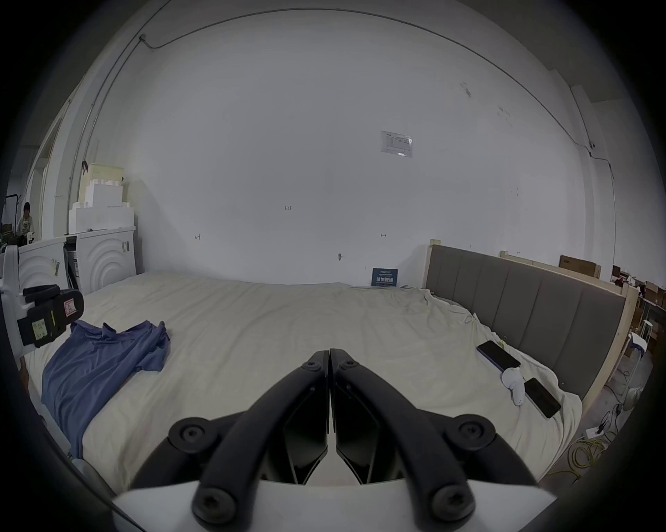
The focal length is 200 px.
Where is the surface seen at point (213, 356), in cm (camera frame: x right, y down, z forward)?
(-32.1, 24.1, 43.2)

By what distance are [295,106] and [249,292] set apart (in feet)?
3.960

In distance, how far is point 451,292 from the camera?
89.7cm

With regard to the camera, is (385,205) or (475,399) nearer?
(475,399)

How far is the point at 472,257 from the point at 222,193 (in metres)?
1.466

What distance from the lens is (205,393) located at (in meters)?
0.311

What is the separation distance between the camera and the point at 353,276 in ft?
4.115

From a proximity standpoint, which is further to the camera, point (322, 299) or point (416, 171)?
point (416, 171)

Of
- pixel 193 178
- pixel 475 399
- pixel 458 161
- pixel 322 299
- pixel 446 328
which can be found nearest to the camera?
pixel 475 399

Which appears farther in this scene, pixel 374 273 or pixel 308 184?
pixel 374 273

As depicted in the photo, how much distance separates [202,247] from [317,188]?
87.2 cm

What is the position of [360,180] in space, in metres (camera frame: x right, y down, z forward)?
(0.172, -0.535, 1.145)

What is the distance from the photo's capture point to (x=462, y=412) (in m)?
0.292

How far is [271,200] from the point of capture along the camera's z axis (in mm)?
1133

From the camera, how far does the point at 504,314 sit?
52.5 cm

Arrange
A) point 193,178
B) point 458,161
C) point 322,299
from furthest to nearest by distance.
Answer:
point 458,161 → point 193,178 → point 322,299

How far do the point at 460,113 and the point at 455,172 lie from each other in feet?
1.956

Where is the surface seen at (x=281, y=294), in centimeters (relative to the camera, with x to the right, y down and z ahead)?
(-26.0, 14.3, 96.2)

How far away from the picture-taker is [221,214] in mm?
1123

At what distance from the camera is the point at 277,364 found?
456mm

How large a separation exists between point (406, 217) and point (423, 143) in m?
0.571

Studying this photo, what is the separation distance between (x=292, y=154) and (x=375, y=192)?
0.572 meters

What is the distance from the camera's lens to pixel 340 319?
2.432ft
